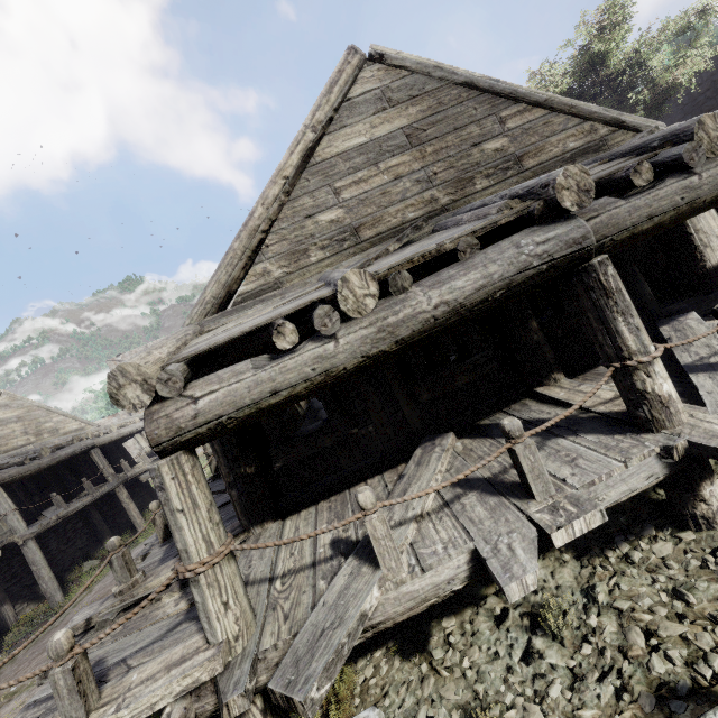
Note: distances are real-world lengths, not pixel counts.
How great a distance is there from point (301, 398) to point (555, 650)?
3.29 m

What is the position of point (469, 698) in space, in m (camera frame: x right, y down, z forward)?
(1.03, 3.17, 3.35)

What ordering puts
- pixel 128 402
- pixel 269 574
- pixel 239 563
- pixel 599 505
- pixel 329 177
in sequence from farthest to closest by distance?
pixel 329 177, pixel 239 563, pixel 269 574, pixel 128 402, pixel 599 505

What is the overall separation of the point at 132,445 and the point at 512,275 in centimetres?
3813

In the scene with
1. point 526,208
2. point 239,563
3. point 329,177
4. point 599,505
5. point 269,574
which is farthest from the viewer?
point 329,177

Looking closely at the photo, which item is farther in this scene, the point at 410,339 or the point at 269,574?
the point at 269,574

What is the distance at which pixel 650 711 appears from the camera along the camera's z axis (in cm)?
256

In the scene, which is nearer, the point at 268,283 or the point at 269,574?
the point at 269,574

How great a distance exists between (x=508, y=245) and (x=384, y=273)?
124 centimetres

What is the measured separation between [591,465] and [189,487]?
149 inches

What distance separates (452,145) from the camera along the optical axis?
5898 mm

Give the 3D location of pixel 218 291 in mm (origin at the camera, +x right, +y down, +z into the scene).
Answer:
(-2192, -1057, 5590)

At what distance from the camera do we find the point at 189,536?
3.16 metres

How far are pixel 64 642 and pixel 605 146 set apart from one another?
374 inches

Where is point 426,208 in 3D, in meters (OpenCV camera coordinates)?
(1.12, -2.49, 5.93)

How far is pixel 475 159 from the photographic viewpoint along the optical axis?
234 inches

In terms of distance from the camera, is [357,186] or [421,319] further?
[357,186]

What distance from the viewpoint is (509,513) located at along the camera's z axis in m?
3.31

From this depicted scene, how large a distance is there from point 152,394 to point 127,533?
2025cm

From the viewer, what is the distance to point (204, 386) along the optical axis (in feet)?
10.9

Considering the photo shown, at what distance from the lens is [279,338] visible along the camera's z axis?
343cm

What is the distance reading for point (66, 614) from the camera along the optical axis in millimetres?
10656

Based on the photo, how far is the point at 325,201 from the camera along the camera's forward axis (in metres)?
5.79
